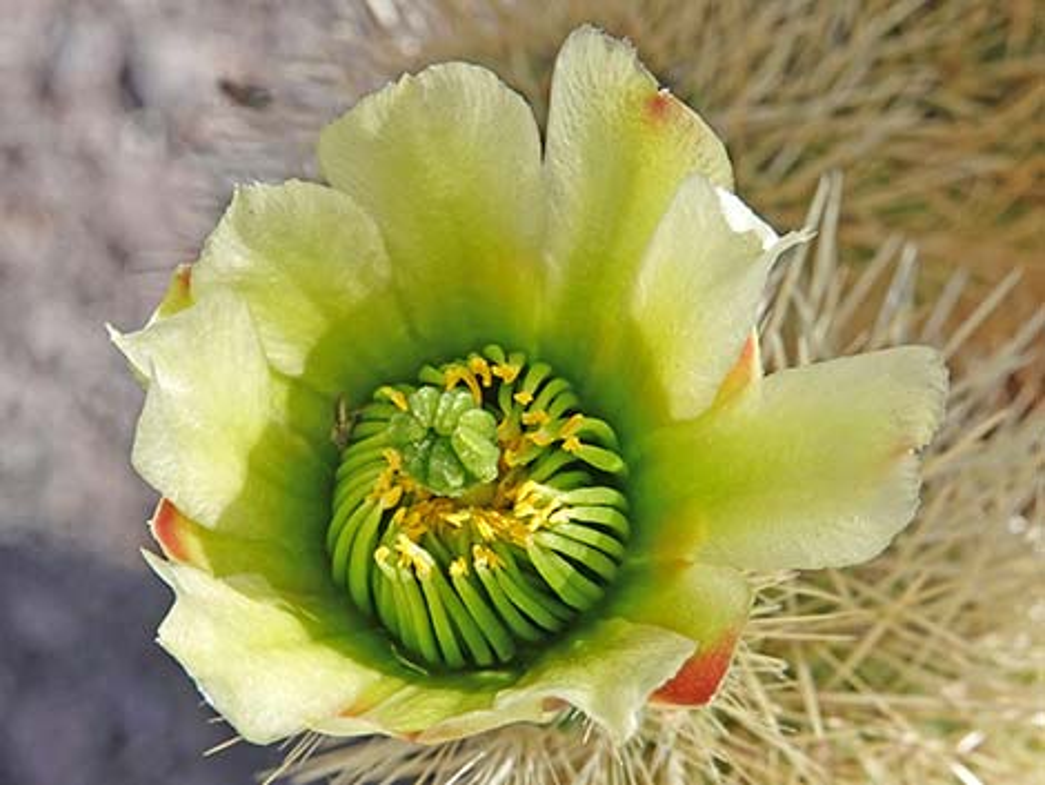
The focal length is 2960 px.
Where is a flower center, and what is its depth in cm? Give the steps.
Position in the image: (476, 510)
Endpoints: (412, 661), (541, 363)
Apparent span = √((541 - 412)² + (661 - 363)²) = 325 px
Actual span ≈ 1.8 cm
Distance = focal length · actual span / apparent span = 2960 · 1.8 / 325 = 16.4 cm
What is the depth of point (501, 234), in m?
0.169
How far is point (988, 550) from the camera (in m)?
0.199
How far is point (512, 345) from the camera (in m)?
0.174
